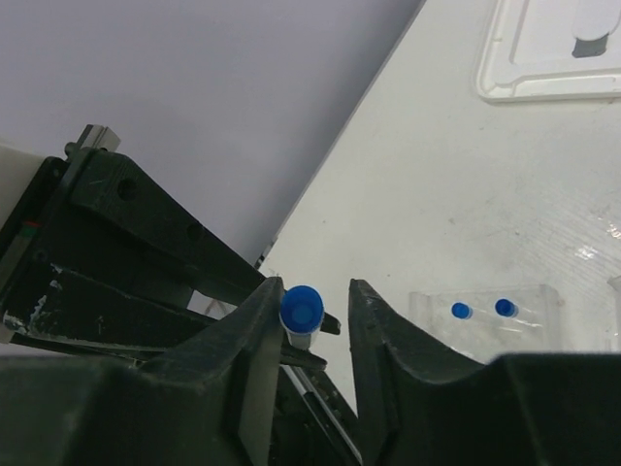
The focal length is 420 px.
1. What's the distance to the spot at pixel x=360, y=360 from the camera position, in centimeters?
9.7cm.
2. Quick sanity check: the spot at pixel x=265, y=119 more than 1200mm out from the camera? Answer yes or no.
No.
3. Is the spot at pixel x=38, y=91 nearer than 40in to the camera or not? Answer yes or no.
Yes.
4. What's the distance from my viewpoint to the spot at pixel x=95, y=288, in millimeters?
139mm.
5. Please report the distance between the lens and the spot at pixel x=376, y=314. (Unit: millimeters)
103mm.
